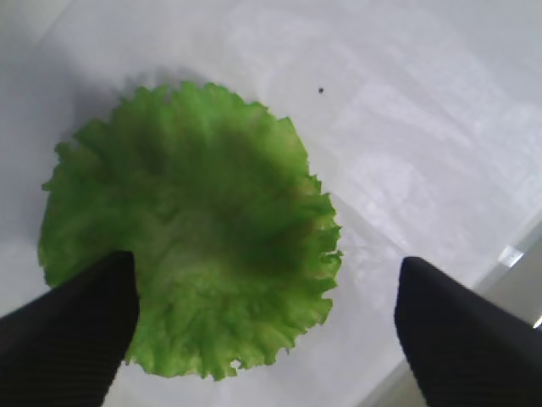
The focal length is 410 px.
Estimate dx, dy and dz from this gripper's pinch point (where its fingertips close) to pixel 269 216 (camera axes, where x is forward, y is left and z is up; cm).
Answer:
(3.5, 0.1, 1.5)

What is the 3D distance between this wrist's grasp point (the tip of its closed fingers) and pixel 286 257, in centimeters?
3.7

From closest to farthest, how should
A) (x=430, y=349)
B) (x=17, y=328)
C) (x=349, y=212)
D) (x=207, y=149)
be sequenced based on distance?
(x=17, y=328)
(x=430, y=349)
(x=207, y=149)
(x=349, y=212)

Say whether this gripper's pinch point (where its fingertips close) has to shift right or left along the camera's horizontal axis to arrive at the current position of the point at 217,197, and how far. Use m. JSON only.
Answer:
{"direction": "left", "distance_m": 0.021}

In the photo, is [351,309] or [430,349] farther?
[351,309]

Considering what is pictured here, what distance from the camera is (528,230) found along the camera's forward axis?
182mm

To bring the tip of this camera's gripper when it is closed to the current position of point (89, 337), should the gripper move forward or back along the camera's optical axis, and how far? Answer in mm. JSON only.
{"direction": "back", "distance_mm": 29}

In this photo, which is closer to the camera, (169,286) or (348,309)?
(169,286)

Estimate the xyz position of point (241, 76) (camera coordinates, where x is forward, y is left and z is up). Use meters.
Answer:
(0.168, 0.013, 0.046)

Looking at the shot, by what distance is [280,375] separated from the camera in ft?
0.632

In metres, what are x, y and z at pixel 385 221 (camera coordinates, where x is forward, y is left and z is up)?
(0.180, -0.049, -0.013)

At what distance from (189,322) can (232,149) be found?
0.232 ft

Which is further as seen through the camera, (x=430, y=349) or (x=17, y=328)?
(x=430, y=349)

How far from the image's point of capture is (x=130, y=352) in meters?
0.161

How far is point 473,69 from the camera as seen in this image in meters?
0.169

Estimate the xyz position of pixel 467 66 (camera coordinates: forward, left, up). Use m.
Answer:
(0.169, -0.079, 0.050)

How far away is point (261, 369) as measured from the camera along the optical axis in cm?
19.2

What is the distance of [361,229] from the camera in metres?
0.180

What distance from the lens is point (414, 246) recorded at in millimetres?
182

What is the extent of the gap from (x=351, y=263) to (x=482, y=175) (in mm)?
67

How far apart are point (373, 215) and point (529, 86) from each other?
82mm

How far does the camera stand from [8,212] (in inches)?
7.00

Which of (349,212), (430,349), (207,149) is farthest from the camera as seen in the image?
(349,212)

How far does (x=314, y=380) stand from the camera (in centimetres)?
19.3

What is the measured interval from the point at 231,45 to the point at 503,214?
136mm

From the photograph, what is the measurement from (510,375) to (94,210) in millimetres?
140

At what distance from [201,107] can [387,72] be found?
7.7cm
